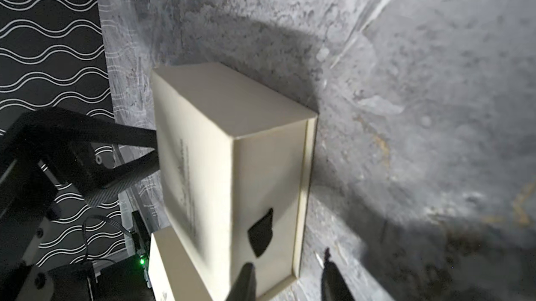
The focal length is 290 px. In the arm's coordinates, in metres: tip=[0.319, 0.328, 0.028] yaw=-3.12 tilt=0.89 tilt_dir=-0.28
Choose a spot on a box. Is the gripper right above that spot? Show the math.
Box: at (236, 134)
Where the gripper would land: (336, 250)
Gap right in the picture ≈ -0.012 m
Gap up in the picture ≈ 0.046 m
Picture right, in the arm's axes = (cos(yaw), sin(yaw)) = (cos(-3.12), sin(-3.12)) = (-1.000, -0.022)
Picture up, in the arm's axes = (-sin(yaw), cos(yaw)) = (0.022, -1.000)
Move = gap right · picture right + gap up · picture up = -0.012 · (-1.000, -0.022) + 0.046 · (0.022, -1.000) = (0.013, -0.046) m
New position = tip + move = (0.319, 0.328) + (0.013, -0.046) = (0.332, 0.282) m
Length of the move = √(0.013² + (-0.046)²) = 0.048 m
Lined up (within 0.02 m)? 0.048 ≥ 0.02, so no
